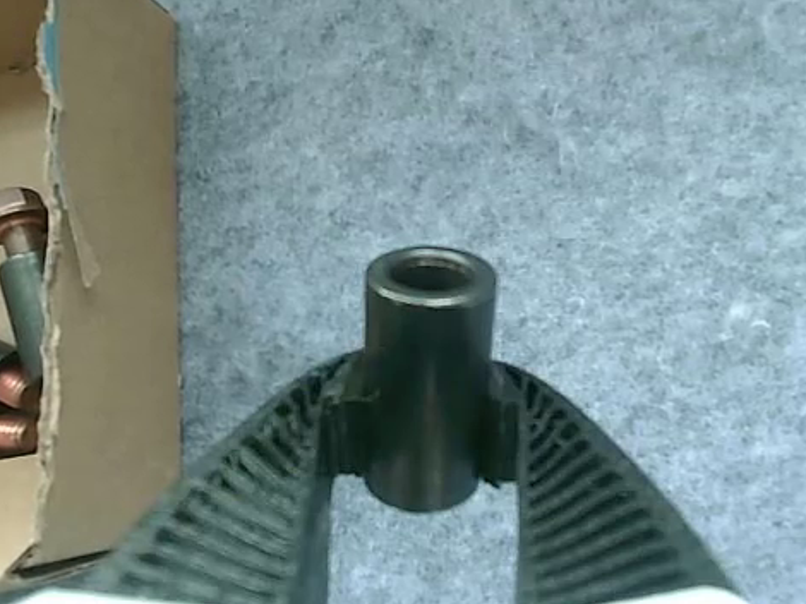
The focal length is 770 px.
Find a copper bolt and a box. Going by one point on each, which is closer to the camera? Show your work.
Copper bolt: pixel (11, 222), depth ≈ 21.0 cm
Box: pixel (2, 84), depth ≈ 24.7 cm
Compare the depths: 21.0 < 24.7
Closer: copper bolt
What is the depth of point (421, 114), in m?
0.207
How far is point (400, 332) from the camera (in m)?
0.102
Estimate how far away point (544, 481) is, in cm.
9.7
